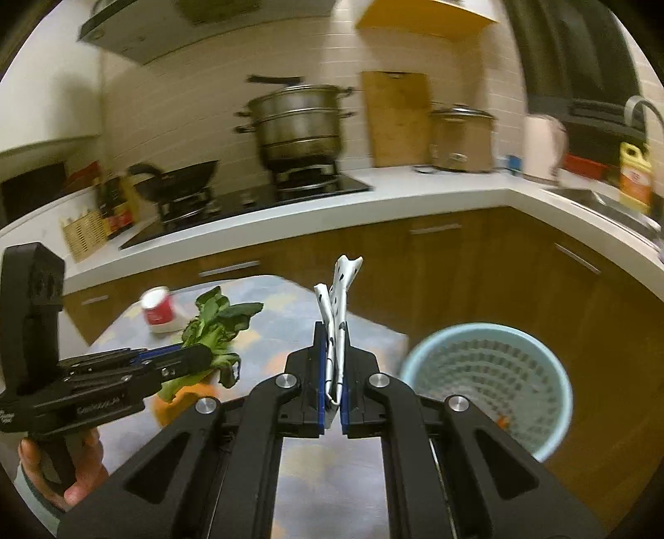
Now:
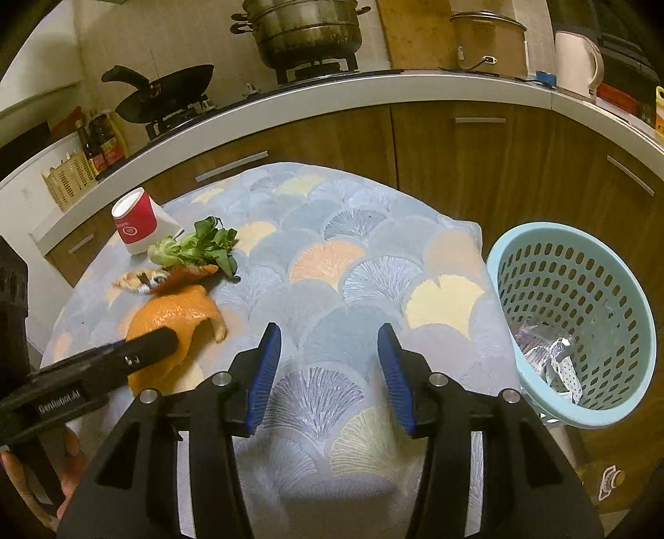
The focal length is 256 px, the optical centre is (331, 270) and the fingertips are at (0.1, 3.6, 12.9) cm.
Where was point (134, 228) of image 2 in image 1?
[157, 316]
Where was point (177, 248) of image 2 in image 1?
[191, 337]
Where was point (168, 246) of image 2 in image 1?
[183, 333]
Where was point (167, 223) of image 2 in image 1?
[182, 317]
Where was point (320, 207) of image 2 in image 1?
[289, 323]
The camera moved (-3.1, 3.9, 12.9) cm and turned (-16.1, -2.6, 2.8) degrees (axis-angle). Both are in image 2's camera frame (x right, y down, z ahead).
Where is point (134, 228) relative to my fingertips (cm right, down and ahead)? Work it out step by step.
Same point in image 1: (157, 316)
Lens distortion: too large to triangulate
Depth by eye ≈ 23.1 cm
Right of the camera ≈ -23.1 cm
Down from the camera ≈ -4.9 cm
Offset = (right, down, depth) - fingertips = (-23.1, -4.9, 23.1) - (0.1, 3.6, 12.9) = (-23.2, -8.5, 10.2) cm
Between the fingers? no
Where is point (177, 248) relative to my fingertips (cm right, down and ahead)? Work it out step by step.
Same point in image 1: (191, 337)
Lens distortion: too large to triangulate
Depth by eye ≈ 18.7 cm
Right of the camera ≈ -13.0 cm
Down from the camera ≈ -1.8 cm
Offset = (right, down, depth) - fingertips = (-13.0, -1.8, 18.7) - (0.1, 3.6, 12.9) = (-13.1, -5.4, 5.8) cm
Between the fingers? no
